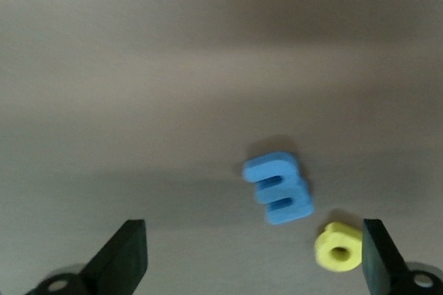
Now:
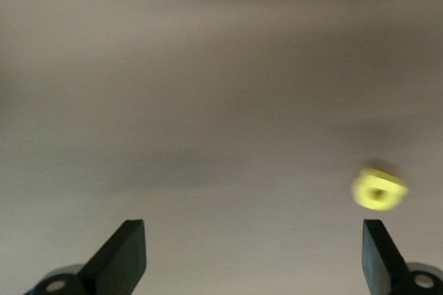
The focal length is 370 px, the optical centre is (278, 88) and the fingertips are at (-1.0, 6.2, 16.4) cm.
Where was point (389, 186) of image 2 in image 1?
[353, 245]
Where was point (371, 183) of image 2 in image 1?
[335, 241]
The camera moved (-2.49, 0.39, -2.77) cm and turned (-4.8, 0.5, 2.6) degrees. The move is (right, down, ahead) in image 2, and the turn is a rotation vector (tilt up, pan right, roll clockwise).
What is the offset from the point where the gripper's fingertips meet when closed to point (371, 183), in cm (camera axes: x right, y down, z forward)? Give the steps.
Match in image 1: (335, 241)
Lens distortion: small
Corrected for the turn = (335, 241) rotated by (4.8, -0.5, -2.6) degrees = (336, 203)
Shift in x = 336 - 371 = -35 px
Pixels from centre = 336 - 278 = 58 px
Depth = (focal length * move right - pixels from centre * move ahead) / shift = (370 * (-2.49) - 58 * (-2.77)) / (-35) = (-921.3 - (-160.66)) / (-35) = -760.64 / (-35) = 21.7 cm
Right of the camera = (x - centre x) * depth / focal length = (371 - 278) * 21.7 / 370 = 5.5 cm
Down from the camera = (y - centre y) * depth / focal length = (183 - 88) * 21.7 / 370 = 5.6 cm
From the fingertips = (right, down, depth) - fingertips = (5.5, 5.6, 21.7) - (-1.0, 6.2, 16.4) = (6.5, -0.6, 5.3) cm
Between the fingers? no
